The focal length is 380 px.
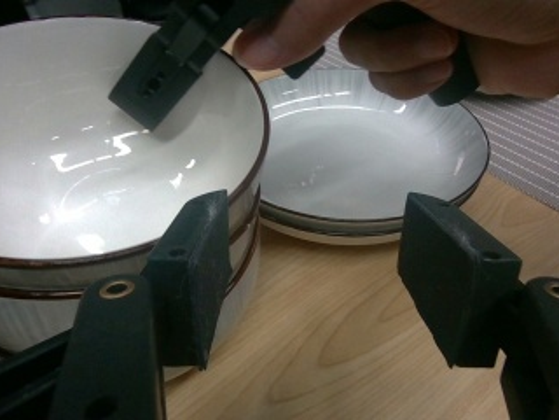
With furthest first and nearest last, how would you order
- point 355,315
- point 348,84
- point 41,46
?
1. point 348,84
2. point 355,315
3. point 41,46

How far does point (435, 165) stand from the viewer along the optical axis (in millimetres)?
255

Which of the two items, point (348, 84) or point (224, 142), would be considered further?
point (348, 84)

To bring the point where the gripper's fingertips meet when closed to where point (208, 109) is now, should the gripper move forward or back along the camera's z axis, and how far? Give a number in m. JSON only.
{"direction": "forward", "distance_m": 0.053}

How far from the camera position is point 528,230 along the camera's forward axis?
232 mm

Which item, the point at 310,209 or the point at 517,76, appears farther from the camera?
the point at 310,209

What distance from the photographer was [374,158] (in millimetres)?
269

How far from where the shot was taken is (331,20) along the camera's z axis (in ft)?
0.398

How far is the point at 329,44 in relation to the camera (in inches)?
18.15

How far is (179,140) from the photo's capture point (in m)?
0.174

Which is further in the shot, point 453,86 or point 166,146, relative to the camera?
point 166,146

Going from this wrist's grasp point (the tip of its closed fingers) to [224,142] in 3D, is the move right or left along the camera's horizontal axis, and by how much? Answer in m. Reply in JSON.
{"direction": "left", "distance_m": 0.034}

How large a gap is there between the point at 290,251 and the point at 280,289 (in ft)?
0.090

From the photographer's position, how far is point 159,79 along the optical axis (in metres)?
0.151

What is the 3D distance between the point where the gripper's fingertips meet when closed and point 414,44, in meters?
0.084

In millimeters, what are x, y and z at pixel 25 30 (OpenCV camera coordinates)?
(-105, -74, 156)

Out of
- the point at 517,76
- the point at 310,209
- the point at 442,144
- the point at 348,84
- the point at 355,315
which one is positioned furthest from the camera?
the point at 348,84

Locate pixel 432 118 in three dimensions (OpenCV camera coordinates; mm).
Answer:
(114, -68, 281)

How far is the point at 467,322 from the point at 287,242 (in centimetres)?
16.6

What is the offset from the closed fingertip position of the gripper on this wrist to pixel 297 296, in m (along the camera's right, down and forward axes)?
(0.000, 0.039, 0.090)

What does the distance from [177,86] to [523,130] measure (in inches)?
11.41

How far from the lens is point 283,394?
0.167 m

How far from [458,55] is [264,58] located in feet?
0.251

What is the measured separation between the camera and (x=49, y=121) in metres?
0.166

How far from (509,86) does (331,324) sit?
0.427 ft

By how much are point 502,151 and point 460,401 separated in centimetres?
20.4

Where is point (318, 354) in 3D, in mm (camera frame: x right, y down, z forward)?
(19, 68, 180)
